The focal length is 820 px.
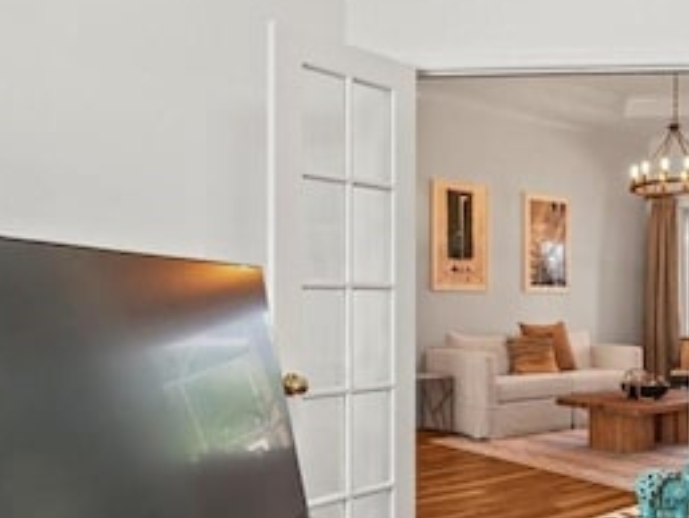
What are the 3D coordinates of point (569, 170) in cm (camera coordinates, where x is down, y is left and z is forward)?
(-90, -232, 816)

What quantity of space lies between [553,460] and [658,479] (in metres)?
4.19

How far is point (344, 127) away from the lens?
272 cm

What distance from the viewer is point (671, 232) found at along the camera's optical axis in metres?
8.40

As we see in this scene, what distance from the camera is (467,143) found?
7475mm

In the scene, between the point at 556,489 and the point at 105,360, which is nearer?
the point at 105,360

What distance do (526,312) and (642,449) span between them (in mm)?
2336

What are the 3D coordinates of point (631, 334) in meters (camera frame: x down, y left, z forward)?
(0.82, -3.15, 8.57)

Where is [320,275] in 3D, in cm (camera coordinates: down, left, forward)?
(6, 6, 268)

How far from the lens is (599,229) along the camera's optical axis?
8405 millimetres

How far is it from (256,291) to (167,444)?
40 cm

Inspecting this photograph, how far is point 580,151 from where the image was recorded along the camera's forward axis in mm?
8250

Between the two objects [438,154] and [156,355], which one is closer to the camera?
[156,355]

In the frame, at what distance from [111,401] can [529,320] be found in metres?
7.32

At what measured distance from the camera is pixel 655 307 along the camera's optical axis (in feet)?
27.6

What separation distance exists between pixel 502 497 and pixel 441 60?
8.61 ft

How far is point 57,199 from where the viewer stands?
2.54 metres

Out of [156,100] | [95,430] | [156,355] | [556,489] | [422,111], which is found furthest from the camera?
[422,111]

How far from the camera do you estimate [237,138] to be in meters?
2.86

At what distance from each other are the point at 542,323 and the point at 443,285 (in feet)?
4.29

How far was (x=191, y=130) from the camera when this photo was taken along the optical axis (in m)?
2.77

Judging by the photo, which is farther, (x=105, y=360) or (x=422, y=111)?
(x=422, y=111)

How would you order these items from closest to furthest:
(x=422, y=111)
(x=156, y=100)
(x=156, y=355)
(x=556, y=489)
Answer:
(x=156, y=355) < (x=156, y=100) < (x=556, y=489) < (x=422, y=111)
